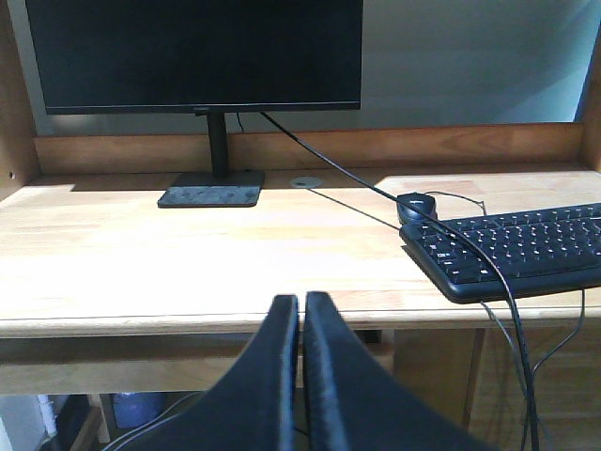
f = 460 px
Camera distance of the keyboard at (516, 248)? 58.1 cm
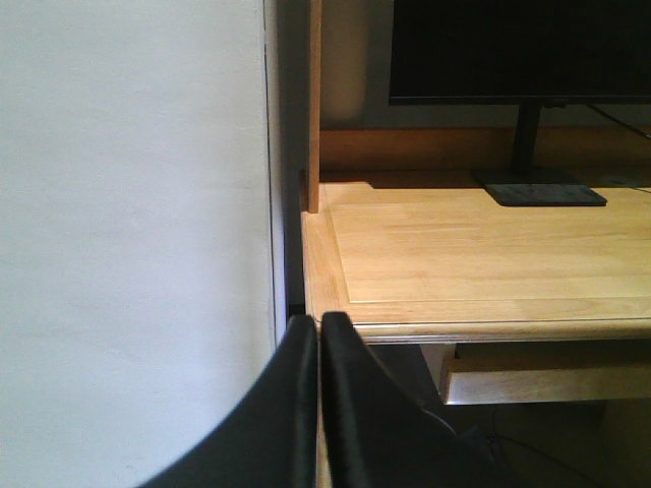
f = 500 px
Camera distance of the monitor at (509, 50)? 76.9 cm
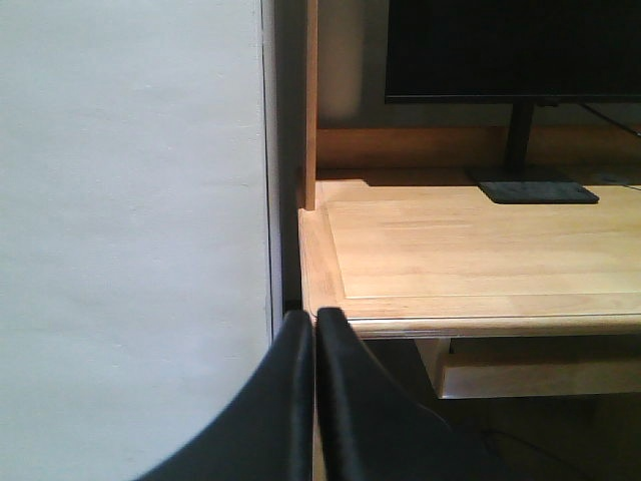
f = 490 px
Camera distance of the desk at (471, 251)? 65.4 cm
